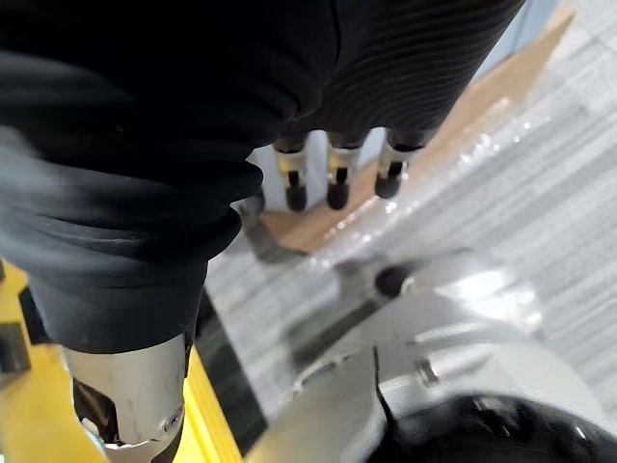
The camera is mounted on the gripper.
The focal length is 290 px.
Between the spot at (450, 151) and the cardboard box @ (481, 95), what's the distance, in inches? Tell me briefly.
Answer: About 4.6 inches.
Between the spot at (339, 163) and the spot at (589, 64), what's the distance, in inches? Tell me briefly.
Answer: About 24.7 inches.
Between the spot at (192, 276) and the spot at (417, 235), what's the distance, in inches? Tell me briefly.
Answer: About 21.3 inches.
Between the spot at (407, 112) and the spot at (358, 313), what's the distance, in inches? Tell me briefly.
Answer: About 20.3 inches.
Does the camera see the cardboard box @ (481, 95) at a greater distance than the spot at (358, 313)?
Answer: No.
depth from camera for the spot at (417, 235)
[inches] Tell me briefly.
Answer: 21.7 inches, roughly.
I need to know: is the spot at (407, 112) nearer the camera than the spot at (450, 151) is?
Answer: Yes.
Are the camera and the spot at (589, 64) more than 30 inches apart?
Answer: No.
